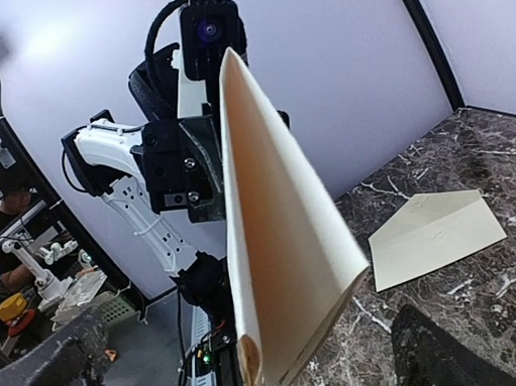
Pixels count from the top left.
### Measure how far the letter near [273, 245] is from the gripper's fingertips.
About 3.7 cm

